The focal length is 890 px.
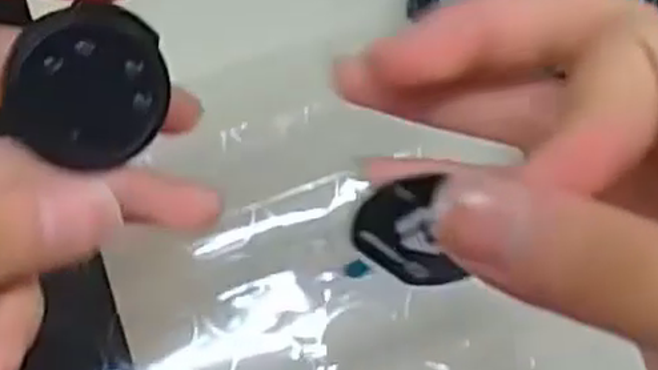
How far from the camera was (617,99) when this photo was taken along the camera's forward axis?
138 mm

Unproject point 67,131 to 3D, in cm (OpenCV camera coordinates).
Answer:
(-4.8, -1.0, 16.2)

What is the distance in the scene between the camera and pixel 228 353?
0.274 meters

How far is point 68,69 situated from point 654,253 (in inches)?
4.01

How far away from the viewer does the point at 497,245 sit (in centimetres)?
12.6

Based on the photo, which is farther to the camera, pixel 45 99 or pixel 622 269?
pixel 45 99

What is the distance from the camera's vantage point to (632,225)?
12.6cm

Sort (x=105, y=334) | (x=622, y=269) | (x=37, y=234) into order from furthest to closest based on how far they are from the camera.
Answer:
1. (x=105, y=334)
2. (x=37, y=234)
3. (x=622, y=269)

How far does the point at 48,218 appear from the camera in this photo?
15.3 cm

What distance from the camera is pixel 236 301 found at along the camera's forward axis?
0.916 ft

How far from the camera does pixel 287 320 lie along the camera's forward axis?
0.278 meters

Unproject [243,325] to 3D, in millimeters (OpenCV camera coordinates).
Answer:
(-27, 43, 277)

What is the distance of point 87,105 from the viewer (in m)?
0.162

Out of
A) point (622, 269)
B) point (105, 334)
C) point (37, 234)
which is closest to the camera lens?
point (622, 269)

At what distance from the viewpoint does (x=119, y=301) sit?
277 millimetres

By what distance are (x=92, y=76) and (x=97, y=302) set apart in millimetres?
131

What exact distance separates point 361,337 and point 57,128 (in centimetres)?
14.3

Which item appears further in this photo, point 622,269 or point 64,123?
point 64,123

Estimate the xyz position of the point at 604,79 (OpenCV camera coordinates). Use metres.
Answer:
(0.043, -0.016, 0.140)

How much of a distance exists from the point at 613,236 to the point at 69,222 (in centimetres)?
9.0

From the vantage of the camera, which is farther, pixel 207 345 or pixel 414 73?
pixel 207 345

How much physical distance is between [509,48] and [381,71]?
22 millimetres
